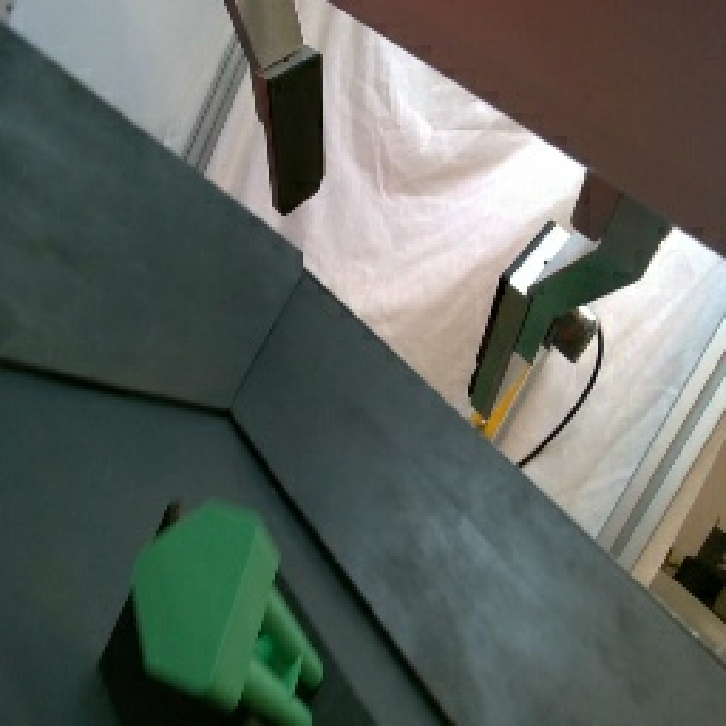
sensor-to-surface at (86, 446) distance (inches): 12.9
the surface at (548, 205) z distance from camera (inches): 23.8
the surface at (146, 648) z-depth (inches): 5.1
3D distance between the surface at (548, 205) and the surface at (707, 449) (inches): 11.4
